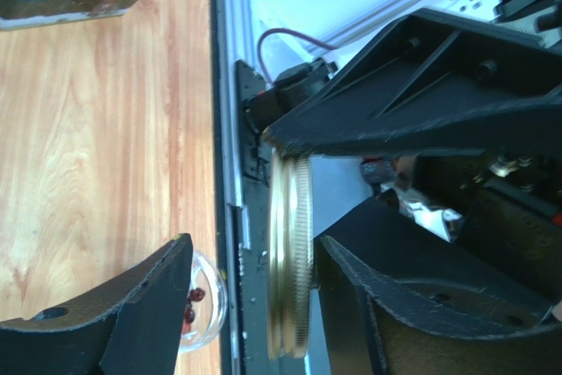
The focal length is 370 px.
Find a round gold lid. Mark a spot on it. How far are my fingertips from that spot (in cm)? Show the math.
Where the fingertips would meet: at (253, 245), depth ≈ 14.9 cm
Round gold lid: at (288, 254), depth ≈ 11.0 cm
Ahead = object depth − fingertip depth = 11.0 − 14.9 = -3.9 cm
Right of the fingertips ≈ 1.0 cm
Down from the fingertips ≈ -0.2 cm
Distance = √(ahead² + right² + down²) = √((-3.9)² + 1.0² + (-0.2)²) = 4.0 cm
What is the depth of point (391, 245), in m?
0.194
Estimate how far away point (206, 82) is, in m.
0.514
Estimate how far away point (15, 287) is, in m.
0.261
